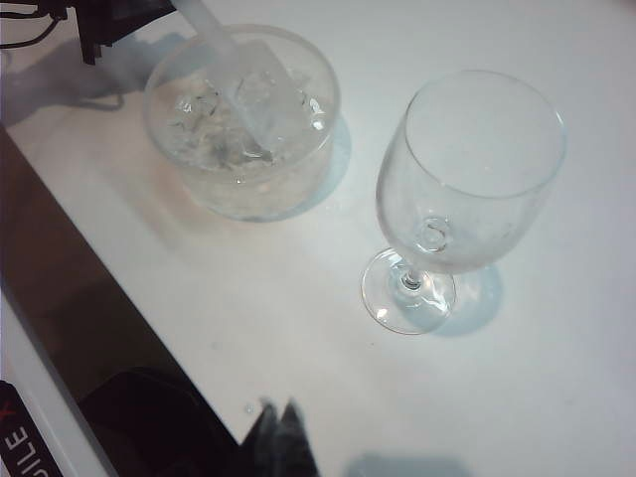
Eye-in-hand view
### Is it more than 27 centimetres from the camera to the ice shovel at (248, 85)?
yes

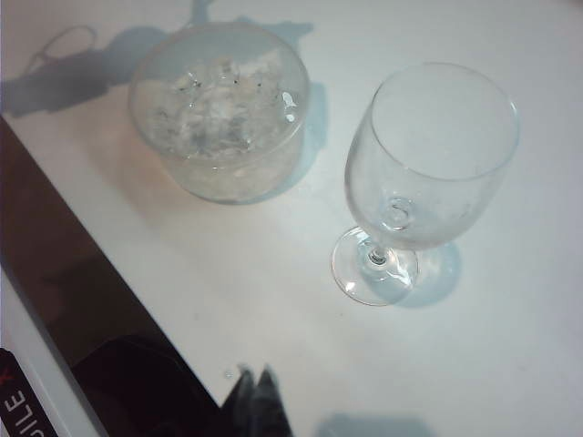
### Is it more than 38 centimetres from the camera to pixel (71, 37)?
yes

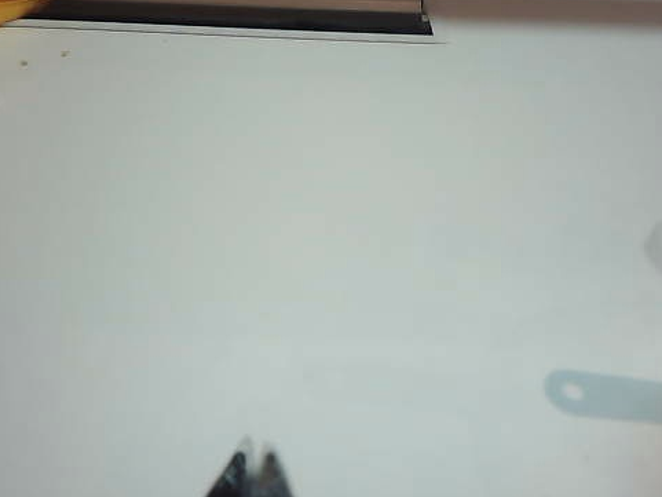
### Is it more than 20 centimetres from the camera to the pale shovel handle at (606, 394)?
yes

